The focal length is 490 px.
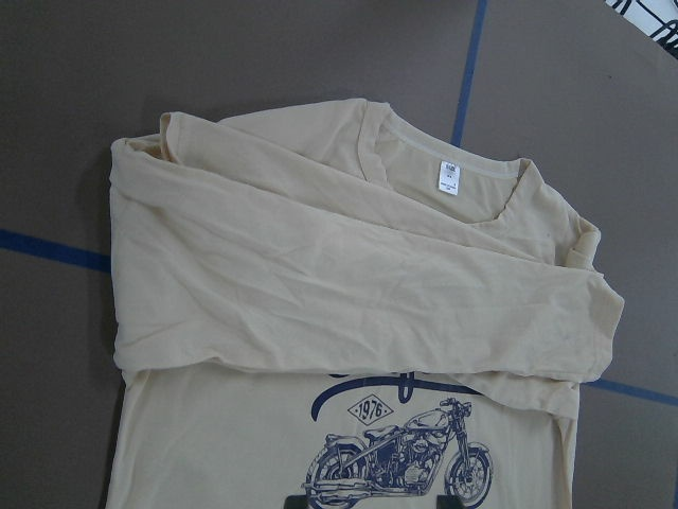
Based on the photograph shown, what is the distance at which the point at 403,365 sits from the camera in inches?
14.78

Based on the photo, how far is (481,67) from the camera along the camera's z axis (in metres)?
0.439

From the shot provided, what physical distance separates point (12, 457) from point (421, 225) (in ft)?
0.997

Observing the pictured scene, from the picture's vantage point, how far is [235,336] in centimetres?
31.7

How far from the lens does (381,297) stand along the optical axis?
0.370 meters

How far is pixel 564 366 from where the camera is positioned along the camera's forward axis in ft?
1.428

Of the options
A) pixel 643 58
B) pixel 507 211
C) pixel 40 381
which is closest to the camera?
pixel 40 381

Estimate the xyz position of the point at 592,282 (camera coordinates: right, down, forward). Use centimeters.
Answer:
(23.4, 2.3, 45.6)

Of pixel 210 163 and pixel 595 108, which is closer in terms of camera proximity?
pixel 210 163

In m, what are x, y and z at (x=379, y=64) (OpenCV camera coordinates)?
(0.032, -0.152, 0.388)

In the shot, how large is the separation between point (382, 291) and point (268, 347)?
0.096 m

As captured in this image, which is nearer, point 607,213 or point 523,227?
point 523,227

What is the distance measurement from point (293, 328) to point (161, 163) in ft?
0.447

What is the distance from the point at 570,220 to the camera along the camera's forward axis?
18.98 inches

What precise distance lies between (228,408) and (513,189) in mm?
309

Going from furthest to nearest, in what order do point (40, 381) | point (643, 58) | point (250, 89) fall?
1. point (643, 58)
2. point (250, 89)
3. point (40, 381)

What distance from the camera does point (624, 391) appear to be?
0.513m

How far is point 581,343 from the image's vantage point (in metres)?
0.445

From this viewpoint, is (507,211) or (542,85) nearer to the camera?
(507,211)

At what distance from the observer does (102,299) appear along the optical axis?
0.287 meters

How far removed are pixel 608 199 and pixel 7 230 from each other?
52.8 cm

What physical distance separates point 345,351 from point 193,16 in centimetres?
24.9

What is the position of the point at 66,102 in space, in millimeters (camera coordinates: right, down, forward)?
(-157, -89, 282)
